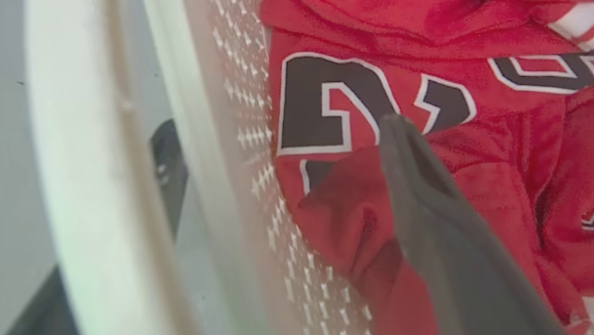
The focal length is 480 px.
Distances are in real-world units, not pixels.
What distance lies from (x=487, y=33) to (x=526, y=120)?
0.039 meters

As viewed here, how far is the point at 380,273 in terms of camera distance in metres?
0.185

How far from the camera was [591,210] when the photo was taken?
0.188 metres

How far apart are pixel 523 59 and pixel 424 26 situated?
0.044 meters

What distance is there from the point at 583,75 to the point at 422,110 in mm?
67

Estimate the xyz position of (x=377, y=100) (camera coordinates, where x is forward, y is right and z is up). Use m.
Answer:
(0.190, 0.032, 0.027)

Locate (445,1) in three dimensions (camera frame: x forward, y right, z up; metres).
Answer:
(0.183, 0.059, 0.066)

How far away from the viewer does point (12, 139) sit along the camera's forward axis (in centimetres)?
24.1

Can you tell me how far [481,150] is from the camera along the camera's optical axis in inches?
7.55

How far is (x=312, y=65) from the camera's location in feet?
0.635

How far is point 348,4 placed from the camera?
18.2cm

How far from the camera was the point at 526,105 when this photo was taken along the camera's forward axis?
19.1 centimetres

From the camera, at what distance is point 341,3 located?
183 millimetres

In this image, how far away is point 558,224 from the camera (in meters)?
0.191

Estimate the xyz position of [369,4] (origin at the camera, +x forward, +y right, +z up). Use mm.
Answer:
(183, 28, 64)
